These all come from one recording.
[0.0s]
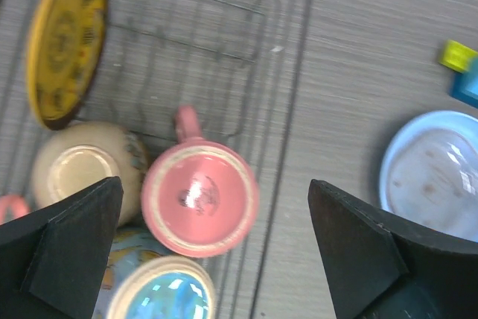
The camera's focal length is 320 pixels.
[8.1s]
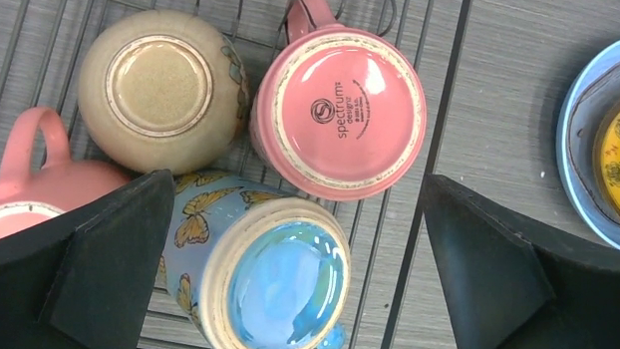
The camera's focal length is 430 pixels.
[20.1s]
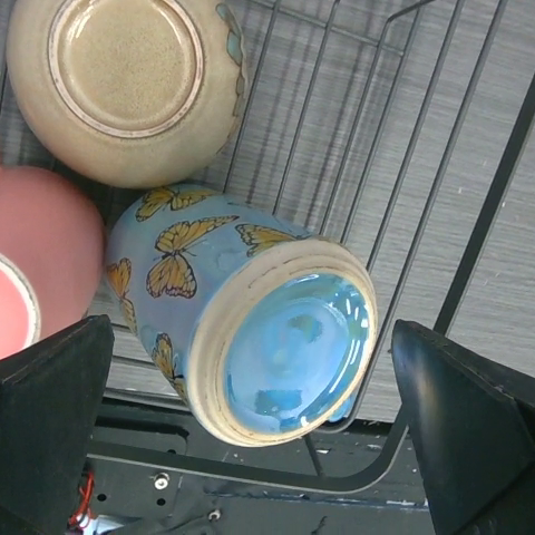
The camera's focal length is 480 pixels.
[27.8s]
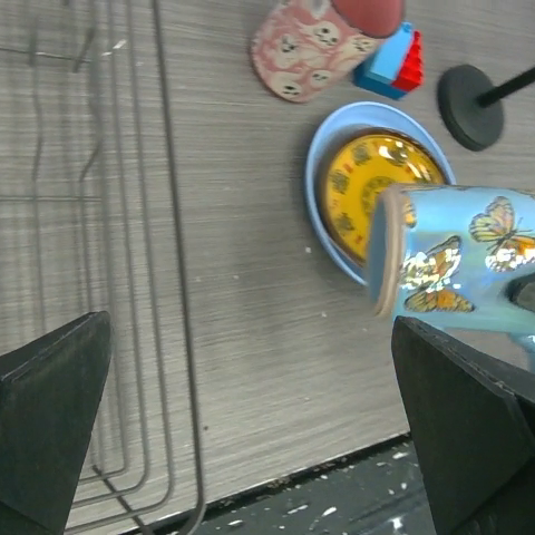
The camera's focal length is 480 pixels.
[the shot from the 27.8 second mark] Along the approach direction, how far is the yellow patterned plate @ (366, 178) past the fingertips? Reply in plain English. I'd say 11.7 inches.
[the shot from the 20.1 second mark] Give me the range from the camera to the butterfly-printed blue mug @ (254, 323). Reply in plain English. The depth is 6.2 inches.
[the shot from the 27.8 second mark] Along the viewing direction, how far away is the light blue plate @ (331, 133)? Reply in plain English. That's 18.1 inches.
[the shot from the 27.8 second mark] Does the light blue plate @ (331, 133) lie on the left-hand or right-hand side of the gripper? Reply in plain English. The light blue plate @ (331, 133)? right.
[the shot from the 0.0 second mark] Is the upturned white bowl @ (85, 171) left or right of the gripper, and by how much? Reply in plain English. 4.3 inches to the left, approximately.
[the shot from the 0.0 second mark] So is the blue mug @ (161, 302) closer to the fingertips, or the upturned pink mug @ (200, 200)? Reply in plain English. It's the upturned pink mug that's closer.
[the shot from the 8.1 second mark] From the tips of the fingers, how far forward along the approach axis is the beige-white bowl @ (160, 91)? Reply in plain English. 3.6 inches along the approach axis.
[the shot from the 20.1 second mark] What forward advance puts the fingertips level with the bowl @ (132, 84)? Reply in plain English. 3.7 inches from the fingertips.
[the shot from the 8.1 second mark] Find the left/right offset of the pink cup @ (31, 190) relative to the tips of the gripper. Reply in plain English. 4.9 inches to the left to line up with the pink cup @ (31, 190).
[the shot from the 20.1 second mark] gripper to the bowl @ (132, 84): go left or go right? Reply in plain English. Going by the photo, left.
